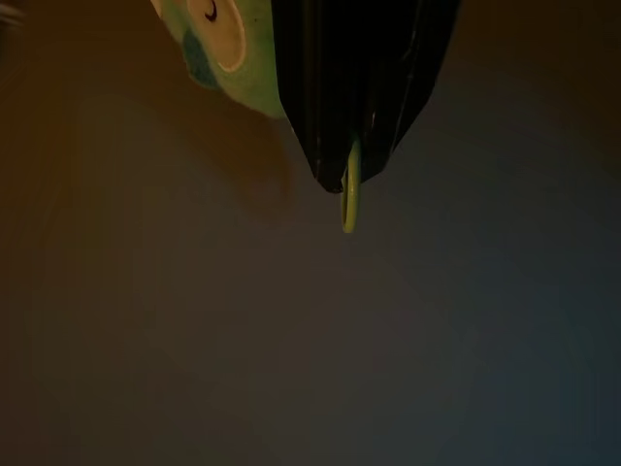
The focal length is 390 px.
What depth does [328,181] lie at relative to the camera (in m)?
0.092

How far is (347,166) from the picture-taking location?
88 mm

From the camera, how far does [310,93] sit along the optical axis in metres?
0.068

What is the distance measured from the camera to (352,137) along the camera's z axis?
0.079 metres

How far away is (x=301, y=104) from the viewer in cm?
7.2

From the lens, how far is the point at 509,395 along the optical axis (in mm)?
163

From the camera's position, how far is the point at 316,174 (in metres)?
0.090

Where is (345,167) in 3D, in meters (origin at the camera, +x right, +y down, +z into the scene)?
(0.008, -0.014, 0.088)

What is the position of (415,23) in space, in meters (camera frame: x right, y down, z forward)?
(0.016, -0.031, 0.059)

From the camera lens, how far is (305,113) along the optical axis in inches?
2.86
